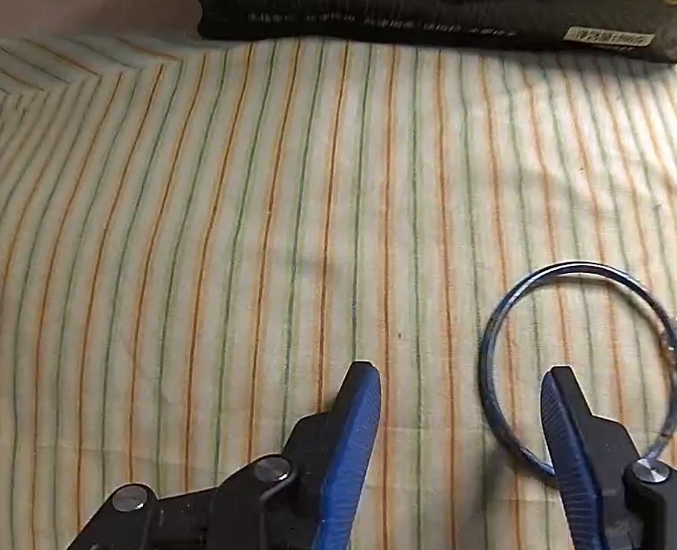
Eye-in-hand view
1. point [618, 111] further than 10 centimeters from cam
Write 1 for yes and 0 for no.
1
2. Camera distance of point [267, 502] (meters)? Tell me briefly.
Point [267, 502] sits 0.074 meters from the camera.
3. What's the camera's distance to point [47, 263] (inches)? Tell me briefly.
Point [47, 263] sits 5.7 inches from the camera.
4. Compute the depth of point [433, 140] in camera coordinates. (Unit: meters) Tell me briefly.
From where the picture was taken, point [433, 140] is about 0.162 meters away.
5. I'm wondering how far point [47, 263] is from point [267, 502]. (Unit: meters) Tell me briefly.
From point [267, 502] to point [47, 263] it is 0.119 meters.
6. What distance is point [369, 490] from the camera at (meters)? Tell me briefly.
Measured from the camera, point [369, 490] is 0.123 meters away.
